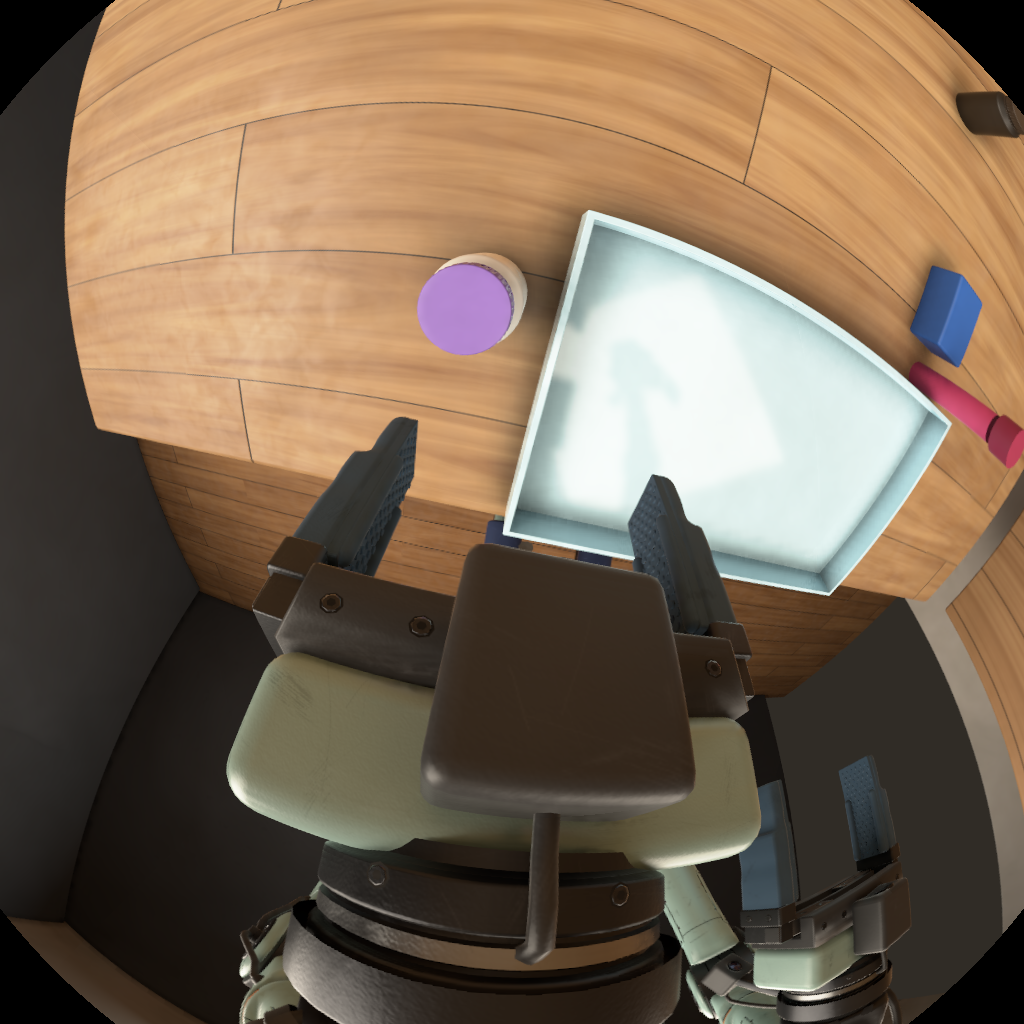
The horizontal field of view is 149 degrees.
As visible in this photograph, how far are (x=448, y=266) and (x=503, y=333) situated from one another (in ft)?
0.179

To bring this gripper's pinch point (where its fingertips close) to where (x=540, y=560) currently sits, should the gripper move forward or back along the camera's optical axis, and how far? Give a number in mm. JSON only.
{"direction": "back", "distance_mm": 102}

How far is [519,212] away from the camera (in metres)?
0.242

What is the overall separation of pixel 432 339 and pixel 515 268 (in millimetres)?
93

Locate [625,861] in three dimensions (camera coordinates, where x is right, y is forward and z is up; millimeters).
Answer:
(17, 40, -53)

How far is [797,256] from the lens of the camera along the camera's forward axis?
0.225 metres

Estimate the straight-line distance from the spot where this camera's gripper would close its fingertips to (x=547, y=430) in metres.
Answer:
0.211

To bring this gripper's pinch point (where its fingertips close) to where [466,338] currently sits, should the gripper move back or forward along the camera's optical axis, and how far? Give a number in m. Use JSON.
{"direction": "forward", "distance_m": 0.062}

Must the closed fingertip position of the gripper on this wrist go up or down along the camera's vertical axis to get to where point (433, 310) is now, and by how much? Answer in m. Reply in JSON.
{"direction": "up", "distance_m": 0.105}

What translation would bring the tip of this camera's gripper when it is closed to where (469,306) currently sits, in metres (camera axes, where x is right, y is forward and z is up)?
(-0.033, 0.049, 0.105)

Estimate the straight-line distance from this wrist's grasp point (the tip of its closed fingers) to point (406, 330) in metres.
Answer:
0.233

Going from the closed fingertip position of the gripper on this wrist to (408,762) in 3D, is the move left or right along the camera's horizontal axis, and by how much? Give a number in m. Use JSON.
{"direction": "left", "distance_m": 0.023}

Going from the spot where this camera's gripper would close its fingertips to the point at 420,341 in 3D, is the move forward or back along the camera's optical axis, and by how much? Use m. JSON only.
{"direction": "forward", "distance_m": 0.159}

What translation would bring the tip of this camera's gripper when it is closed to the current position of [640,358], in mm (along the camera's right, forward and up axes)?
(103, 148, 116)

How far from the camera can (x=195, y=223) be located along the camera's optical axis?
8.83 inches

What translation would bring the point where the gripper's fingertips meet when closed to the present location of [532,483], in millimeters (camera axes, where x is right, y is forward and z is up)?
(13, 239, 14)

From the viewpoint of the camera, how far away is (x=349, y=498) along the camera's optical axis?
0.335 ft

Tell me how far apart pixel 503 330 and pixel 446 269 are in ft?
0.166

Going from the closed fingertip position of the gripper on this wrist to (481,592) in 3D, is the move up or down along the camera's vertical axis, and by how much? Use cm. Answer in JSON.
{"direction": "down", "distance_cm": 2.6}

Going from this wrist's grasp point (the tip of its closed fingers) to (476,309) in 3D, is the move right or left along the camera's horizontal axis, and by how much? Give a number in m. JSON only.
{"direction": "left", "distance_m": 0.028}
